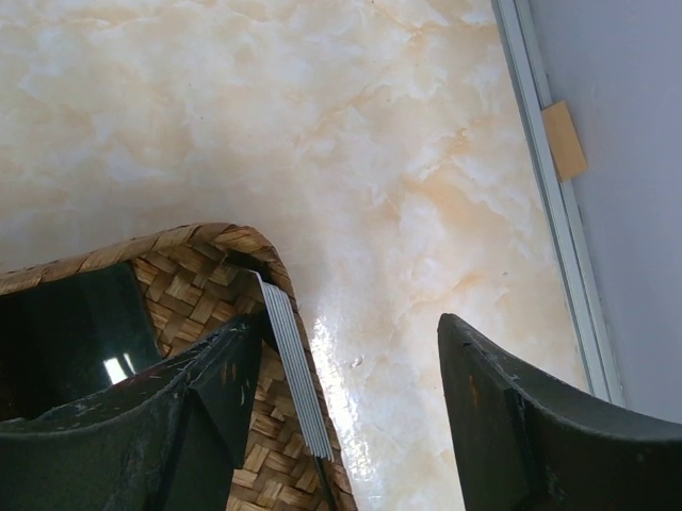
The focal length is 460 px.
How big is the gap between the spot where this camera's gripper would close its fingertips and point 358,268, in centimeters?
8.3

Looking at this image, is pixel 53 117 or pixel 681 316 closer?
pixel 53 117

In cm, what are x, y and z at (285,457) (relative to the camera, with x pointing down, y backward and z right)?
(9.6, -21.9, -2.6)

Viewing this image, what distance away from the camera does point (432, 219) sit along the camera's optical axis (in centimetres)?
24.0

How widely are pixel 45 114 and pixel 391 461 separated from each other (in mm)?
226

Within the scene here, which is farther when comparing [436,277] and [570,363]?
[570,363]

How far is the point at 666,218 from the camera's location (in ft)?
0.83

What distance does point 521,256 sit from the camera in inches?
10.11

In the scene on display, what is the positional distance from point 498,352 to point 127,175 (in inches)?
6.60

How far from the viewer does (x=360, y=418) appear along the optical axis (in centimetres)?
23.3

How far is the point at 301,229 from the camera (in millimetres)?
221

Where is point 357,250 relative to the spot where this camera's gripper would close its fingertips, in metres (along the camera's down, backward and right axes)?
(-0.024, -0.080, 0.007)

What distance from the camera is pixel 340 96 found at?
0.22 m

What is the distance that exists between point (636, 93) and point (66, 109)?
282mm

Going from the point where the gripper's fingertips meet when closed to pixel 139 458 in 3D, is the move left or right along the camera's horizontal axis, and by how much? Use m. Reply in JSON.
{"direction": "left", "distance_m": 0.031}

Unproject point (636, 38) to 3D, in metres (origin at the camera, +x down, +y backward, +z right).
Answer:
(-0.114, -0.235, 0.156)

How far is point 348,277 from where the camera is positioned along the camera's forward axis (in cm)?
22.8

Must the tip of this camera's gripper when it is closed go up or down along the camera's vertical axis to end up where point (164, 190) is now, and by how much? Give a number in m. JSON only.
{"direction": "up", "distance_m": 0.050}

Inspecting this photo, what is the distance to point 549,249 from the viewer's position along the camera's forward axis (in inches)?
10.28

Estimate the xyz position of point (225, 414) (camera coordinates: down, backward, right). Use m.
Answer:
(0.038, -0.109, -0.027)

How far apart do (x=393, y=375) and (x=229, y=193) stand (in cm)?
12.2

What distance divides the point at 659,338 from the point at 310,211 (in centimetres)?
24.1

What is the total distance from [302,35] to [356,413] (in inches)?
7.32

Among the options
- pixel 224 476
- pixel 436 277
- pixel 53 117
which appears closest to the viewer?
pixel 224 476

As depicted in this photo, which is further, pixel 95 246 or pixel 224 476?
pixel 95 246

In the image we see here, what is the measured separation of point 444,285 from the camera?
243 millimetres

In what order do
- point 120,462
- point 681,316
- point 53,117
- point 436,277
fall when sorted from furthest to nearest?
point 681,316
point 436,277
point 53,117
point 120,462
